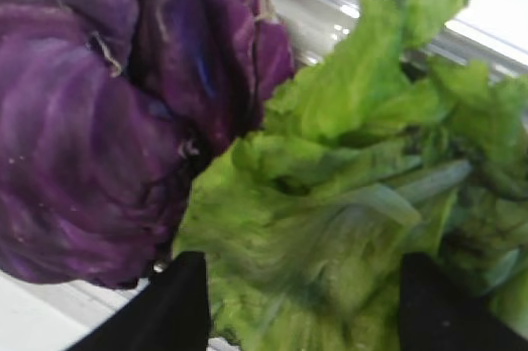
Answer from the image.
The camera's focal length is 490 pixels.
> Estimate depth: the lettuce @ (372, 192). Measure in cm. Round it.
11
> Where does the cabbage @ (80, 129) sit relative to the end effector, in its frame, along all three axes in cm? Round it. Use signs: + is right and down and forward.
[-6, -4, 2]
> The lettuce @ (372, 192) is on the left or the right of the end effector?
right
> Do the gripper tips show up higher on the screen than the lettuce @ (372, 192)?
no
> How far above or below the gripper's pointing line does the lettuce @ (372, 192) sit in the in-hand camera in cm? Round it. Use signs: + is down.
-3
